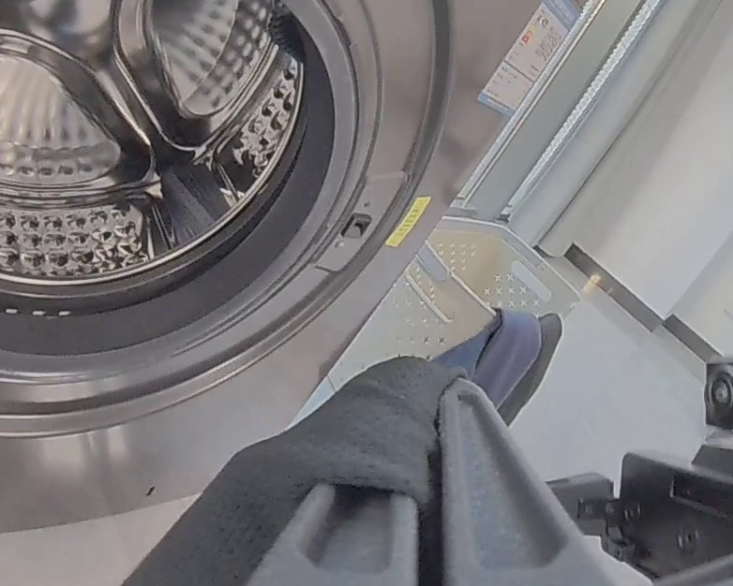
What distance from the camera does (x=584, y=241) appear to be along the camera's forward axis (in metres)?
2.352

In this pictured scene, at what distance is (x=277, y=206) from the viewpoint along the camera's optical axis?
0.386m

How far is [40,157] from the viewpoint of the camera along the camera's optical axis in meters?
0.491

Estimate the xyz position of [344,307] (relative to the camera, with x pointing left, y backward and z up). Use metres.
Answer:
(0.021, -0.480, -0.014)

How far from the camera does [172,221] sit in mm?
556

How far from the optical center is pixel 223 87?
1.858 ft

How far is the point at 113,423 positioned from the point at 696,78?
2524 millimetres

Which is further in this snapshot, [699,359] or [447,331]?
[699,359]

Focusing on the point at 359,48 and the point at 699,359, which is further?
the point at 699,359

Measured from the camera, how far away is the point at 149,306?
0.392 m

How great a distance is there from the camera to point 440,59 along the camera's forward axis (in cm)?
30.5

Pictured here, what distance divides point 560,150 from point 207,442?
1969mm

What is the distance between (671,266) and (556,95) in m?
1.057

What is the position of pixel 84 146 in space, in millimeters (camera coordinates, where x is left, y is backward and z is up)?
(336, -520, 152)

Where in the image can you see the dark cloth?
[271, 512]

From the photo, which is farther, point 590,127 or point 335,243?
point 590,127

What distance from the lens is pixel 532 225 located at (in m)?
2.180

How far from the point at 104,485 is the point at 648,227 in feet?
7.789
